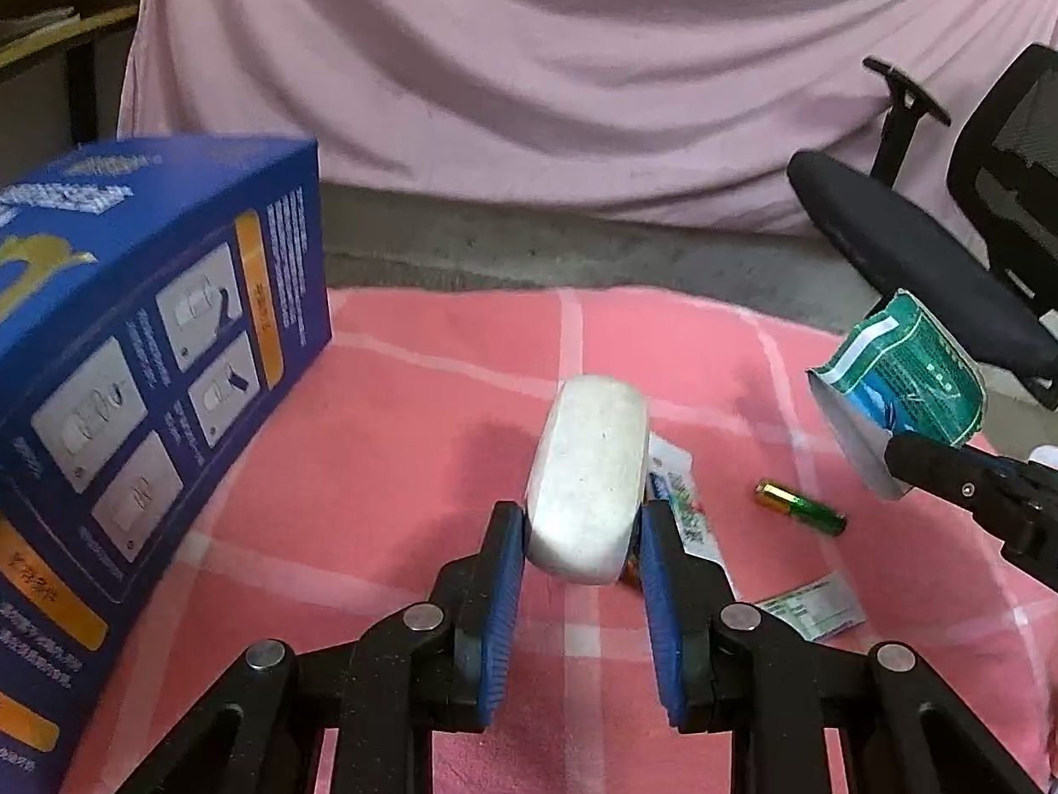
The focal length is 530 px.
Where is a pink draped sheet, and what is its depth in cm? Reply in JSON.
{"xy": [599, 8], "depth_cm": 69.6}
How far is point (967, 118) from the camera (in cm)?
78.2
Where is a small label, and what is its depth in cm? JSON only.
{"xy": [822, 608], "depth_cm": 15.4}
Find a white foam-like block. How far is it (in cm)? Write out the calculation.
Location: (584, 492)
Endpoints: (534, 463), (643, 494)
Span in the image = √((643 - 534)² + (494 - 463)²) = 113 px
True span ≈ 2.7 cm
Distance = focal length · true span / span in the image = 530 · 2.7 / 113 = 12.7 cm
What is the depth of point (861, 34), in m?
0.729
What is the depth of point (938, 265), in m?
0.523
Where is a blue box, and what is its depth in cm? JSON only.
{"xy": [128, 406], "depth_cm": 7.7}
